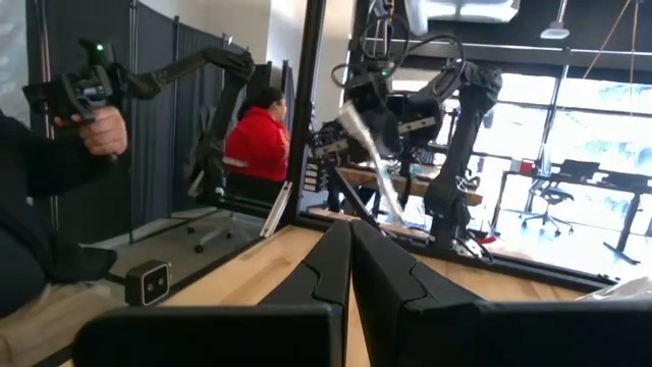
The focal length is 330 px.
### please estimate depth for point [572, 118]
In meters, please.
3.47 m.

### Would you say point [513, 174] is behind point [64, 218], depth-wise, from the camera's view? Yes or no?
Yes.

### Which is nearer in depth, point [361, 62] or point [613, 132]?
Point [361, 62].

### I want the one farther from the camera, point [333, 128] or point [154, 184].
Point [154, 184].

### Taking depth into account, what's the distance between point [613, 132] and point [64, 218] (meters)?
4.89 m.

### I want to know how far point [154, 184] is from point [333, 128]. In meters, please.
2.69 m.

